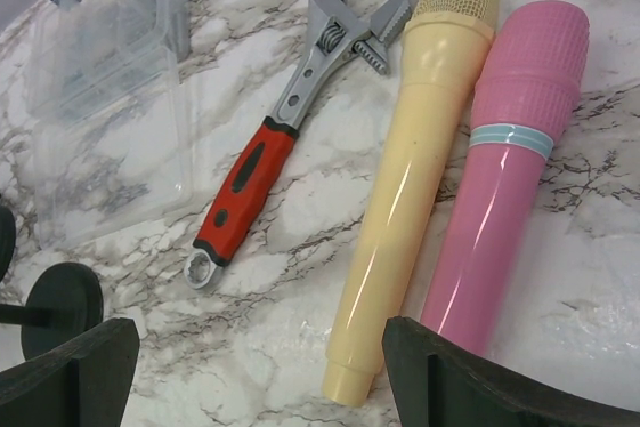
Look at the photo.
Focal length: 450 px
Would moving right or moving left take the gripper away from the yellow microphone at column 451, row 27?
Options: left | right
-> left
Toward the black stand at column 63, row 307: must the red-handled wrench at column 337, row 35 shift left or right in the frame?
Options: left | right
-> left
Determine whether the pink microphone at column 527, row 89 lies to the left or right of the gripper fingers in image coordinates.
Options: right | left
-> right
